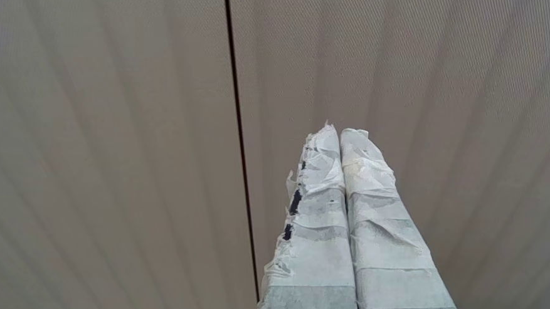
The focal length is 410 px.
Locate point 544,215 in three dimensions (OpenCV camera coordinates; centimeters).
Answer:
(30.0, 6.7, 42.9)

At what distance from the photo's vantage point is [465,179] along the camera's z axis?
0.39 metres

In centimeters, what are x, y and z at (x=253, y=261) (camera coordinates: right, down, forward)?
(-2.5, 12.8, 49.0)

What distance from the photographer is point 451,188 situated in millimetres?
400

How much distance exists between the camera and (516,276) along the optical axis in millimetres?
518

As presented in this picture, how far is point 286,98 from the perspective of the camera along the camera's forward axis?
0.33m

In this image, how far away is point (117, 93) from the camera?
0.33m

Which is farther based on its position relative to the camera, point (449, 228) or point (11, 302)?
point (11, 302)

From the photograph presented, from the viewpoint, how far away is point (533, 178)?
390 mm

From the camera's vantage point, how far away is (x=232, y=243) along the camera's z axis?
1.516 feet

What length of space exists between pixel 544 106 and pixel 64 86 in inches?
15.27

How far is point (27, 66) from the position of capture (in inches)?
12.32

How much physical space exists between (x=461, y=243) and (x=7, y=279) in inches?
21.81

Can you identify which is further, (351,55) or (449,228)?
(449,228)

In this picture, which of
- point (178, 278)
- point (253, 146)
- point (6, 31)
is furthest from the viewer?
point (178, 278)

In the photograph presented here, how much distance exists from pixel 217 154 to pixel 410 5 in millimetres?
199

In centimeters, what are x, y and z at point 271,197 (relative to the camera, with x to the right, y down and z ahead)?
(-0.3, 4.3, 40.9)

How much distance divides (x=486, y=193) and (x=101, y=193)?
1.262 feet

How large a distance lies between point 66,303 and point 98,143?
0.32 metres

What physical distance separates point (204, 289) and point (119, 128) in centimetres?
27.3

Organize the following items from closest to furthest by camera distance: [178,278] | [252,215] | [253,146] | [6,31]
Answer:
[6,31], [253,146], [252,215], [178,278]

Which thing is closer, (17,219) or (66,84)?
(66,84)

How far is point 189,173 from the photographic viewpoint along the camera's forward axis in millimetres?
386
